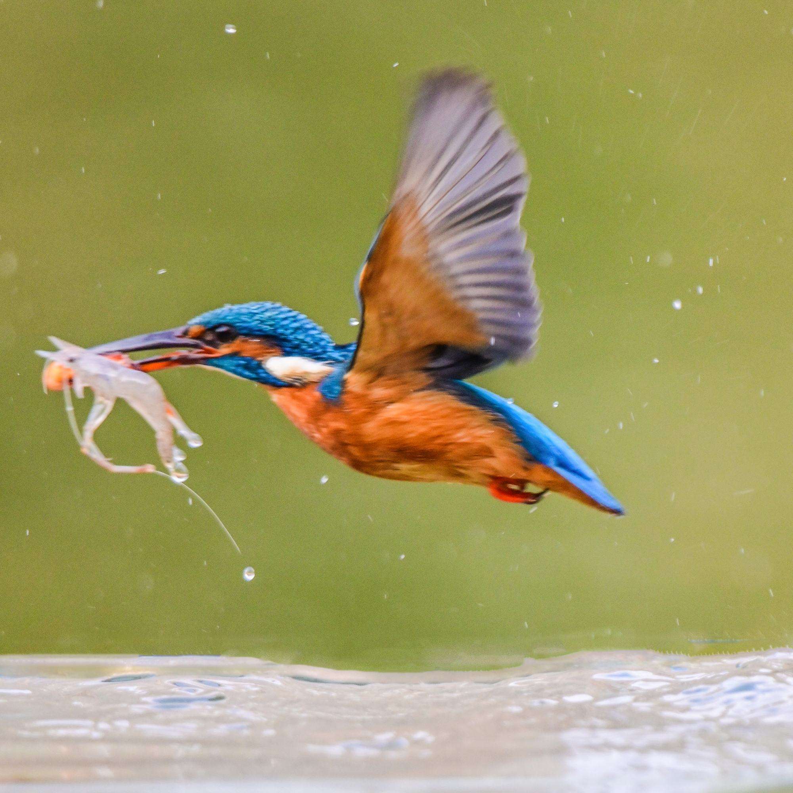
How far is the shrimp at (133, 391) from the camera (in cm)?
573.0
